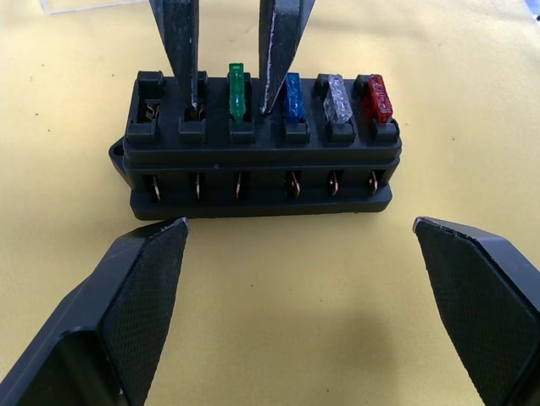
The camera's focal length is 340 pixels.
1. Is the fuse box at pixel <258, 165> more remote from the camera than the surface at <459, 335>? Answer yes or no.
Yes.
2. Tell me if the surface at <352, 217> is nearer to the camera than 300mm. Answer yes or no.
Yes.
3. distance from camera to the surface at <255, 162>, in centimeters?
It's about 10.9cm away.
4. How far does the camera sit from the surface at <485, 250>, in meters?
It's about 0.070m away.
